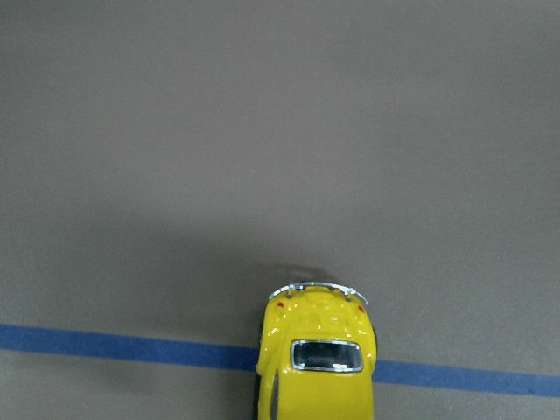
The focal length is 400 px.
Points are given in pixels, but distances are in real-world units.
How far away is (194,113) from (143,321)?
9.3cm

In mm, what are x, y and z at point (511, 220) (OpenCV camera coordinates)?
(109, 6, 189)

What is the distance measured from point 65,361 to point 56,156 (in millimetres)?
87

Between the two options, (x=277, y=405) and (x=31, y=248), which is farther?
(x=31, y=248)

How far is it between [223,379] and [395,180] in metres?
0.12

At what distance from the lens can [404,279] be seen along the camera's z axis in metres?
0.18

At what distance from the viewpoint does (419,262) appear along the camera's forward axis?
0.18 meters

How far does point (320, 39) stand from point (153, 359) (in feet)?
0.52

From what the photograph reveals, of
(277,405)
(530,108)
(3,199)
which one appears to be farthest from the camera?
(530,108)

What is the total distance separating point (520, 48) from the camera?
0.632ft

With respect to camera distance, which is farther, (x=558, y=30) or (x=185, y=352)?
(x=558, y=30)

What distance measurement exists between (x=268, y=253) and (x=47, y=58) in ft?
0.42

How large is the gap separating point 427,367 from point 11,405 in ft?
0.59

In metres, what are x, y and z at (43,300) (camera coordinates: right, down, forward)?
(-0.100, 0.039, 0.170)

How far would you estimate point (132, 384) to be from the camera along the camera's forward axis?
0.564 feet

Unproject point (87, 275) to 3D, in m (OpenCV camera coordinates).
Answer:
(-0.082, 0.028, 0.172)

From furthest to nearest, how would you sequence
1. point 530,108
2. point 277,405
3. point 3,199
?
point 530,108, point 3,199, point 277,405

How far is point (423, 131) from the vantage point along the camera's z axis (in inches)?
7.36

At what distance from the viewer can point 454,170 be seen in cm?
18.8

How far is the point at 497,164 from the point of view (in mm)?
190

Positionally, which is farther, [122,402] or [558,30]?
[558,30]

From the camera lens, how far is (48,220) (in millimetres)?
171

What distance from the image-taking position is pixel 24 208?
170 millimetres
